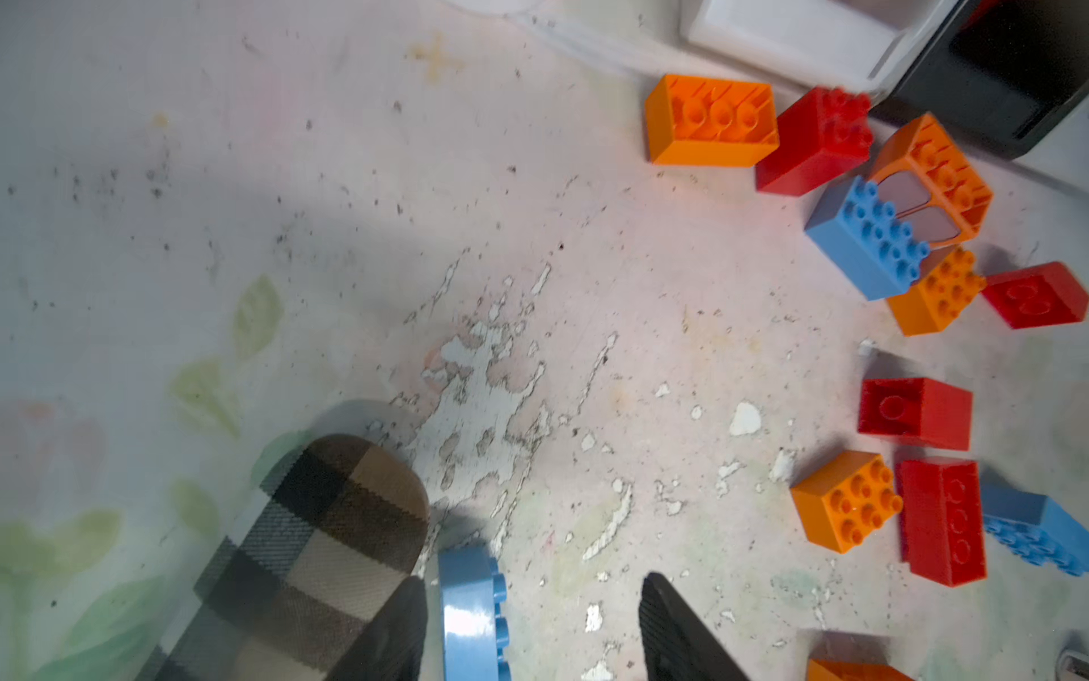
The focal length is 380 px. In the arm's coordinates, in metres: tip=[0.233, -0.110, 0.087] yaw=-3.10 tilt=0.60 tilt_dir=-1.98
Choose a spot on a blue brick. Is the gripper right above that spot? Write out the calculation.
Blue brick: at (471, 612)
Spot straight below the gripper: (482, 498)
Offset right in the picture ~ -0.007 m
Offset up in the picture ~ -0.033 m
Picture right, in the arm's axes = (cos(yaw), sin(yaw)) = (cos(-3.10), sin(-3.10)) = (-0.999, -0.042)
Picture up, in the arm's axes = (-sin(yaw), cos(yaw)) = (0.042, -0.999)
Move = offset right * picture right + offset up * picture up = -0.007 * (-0.999, -0.042) + (-0.033) * (0.042, -0.999) = (0.006, 0.033) m
Target = tip + move = (0.233, -0.110) + (0.006, 0.033) = (0.239, -0.077) m
Distance to move = sqrt(0.006**2 + 0.033**2) = 0.034 m
Lined up (within 0.02 m)? 0.034 >= 0.02, so no
